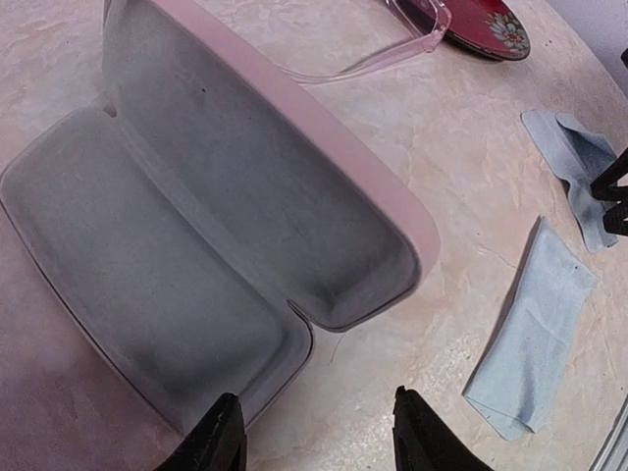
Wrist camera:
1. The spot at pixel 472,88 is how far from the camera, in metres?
0.230 m.
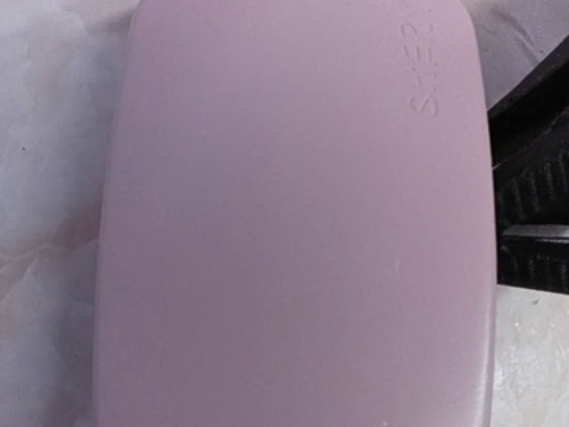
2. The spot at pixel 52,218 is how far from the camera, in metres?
0.105 m.
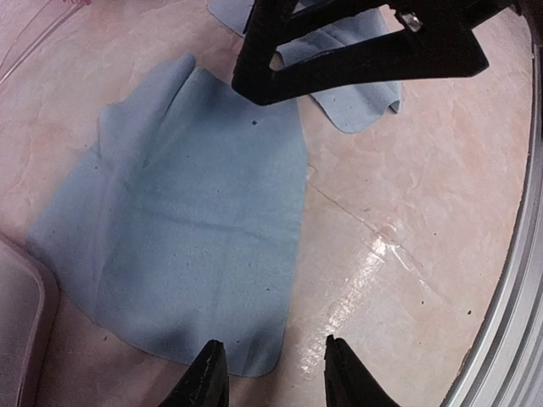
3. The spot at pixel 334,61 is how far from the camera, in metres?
0.090 m.
